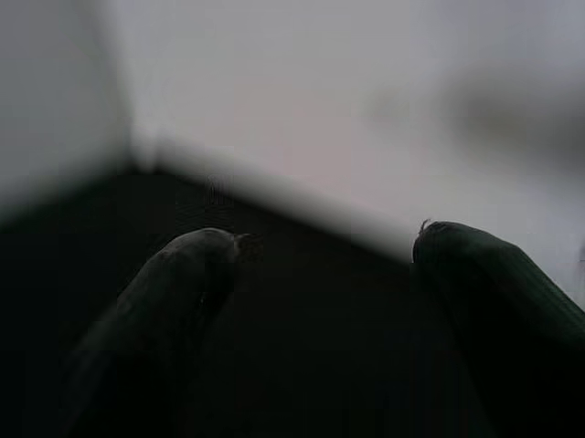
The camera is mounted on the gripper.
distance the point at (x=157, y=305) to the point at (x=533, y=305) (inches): 2.5
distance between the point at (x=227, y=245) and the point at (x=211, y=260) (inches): 0.4
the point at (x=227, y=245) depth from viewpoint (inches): 3.6
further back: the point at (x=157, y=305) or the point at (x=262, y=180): point at (x=262, y=180)
